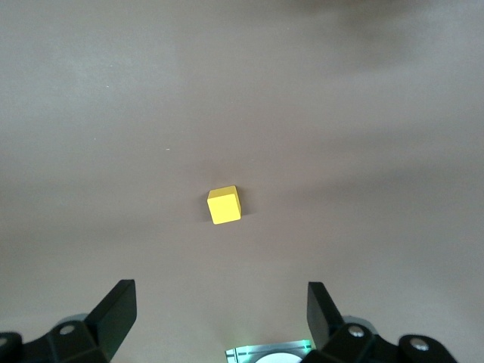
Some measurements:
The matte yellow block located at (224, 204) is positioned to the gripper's left.
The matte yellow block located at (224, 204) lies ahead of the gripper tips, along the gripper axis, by 0.343 meters.
